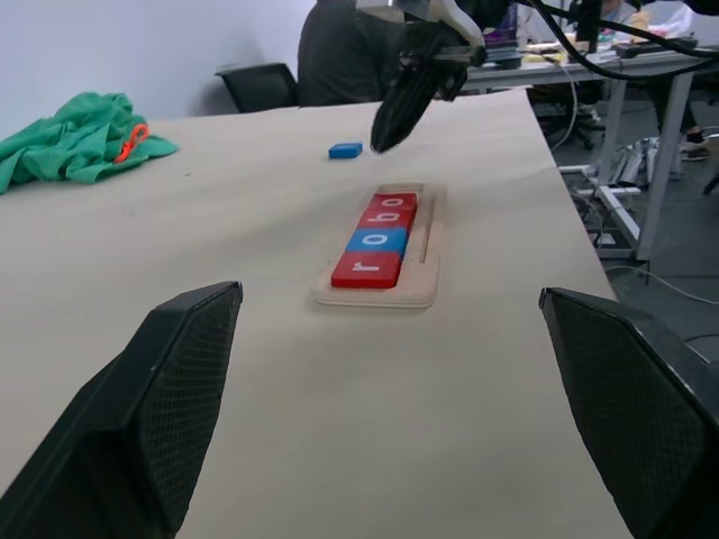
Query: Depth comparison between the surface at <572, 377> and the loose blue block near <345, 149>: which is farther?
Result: The loose blue block near <345, 149>.
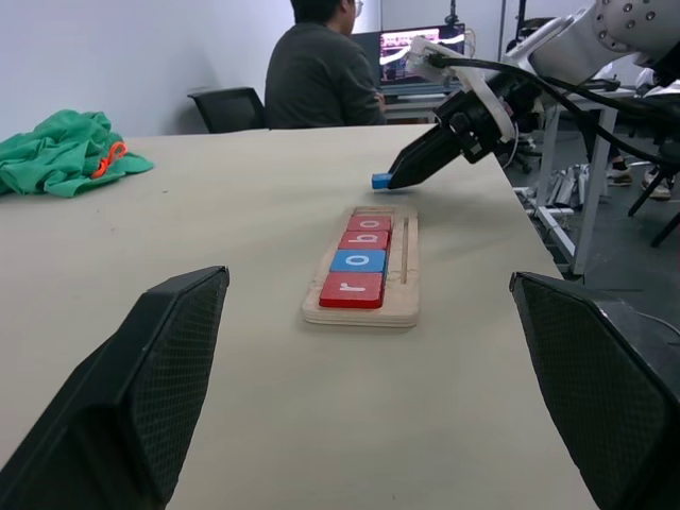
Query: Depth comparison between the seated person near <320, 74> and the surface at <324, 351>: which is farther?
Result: The seated person near <320, 74>.
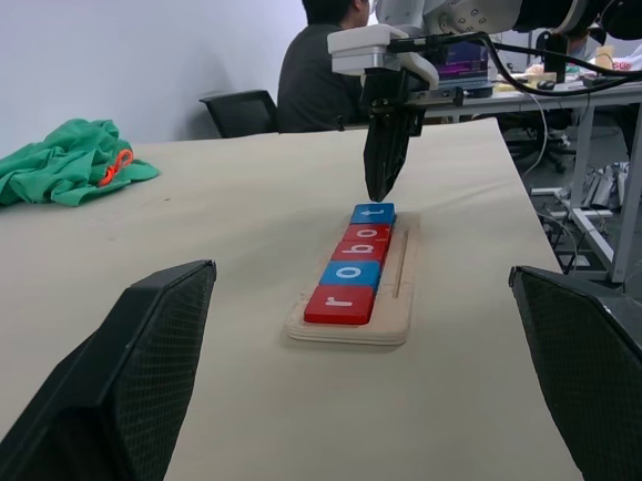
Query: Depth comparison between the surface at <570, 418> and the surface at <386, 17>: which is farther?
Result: The surface at <386, 17>.
